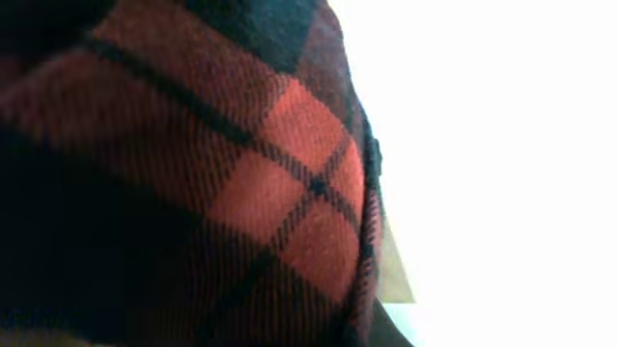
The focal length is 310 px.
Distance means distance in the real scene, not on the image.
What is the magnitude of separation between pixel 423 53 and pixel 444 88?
1.95 inches

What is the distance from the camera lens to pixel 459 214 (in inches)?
19.32

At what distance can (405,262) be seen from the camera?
604 mm

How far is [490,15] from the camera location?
1.019ft

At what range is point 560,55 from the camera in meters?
0.314

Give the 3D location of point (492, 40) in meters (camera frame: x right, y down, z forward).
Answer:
(0.189, -0.138, 0.322)

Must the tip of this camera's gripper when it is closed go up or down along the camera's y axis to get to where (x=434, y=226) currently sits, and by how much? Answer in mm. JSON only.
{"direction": "down", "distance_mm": 53}

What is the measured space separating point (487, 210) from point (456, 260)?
0.452 feet

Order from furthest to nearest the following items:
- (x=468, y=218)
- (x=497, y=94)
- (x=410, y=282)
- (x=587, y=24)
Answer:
(x=410, y=282)
(x=468, y=218)
(x=497, y=94)
(x=587, y=24)

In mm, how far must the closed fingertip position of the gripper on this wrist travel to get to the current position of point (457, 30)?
333

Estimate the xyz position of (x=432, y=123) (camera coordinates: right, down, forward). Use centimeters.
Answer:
(15.5, -6.4, 40.1)

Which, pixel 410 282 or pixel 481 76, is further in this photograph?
pixel 410 282

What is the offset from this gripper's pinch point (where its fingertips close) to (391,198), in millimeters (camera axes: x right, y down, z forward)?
(131, 5, 409)

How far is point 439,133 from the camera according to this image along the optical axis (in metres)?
0.406

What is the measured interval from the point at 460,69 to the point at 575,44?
0.341 feet

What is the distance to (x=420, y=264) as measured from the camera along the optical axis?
59.8cm

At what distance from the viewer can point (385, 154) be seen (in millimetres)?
452

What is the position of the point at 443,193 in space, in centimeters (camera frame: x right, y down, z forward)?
(19.9, 2.9, 47.0)

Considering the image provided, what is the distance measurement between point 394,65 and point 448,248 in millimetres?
346

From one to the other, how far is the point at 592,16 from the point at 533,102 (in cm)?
9.0

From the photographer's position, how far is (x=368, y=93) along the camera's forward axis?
400 millimetres

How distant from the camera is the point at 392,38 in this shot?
13.69 inches

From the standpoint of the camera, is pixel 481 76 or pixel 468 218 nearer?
pixel 481 76

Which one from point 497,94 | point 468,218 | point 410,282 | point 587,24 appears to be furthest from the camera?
point 410,282

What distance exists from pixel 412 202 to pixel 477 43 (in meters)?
0.250

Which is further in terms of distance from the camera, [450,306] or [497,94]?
[450,306]
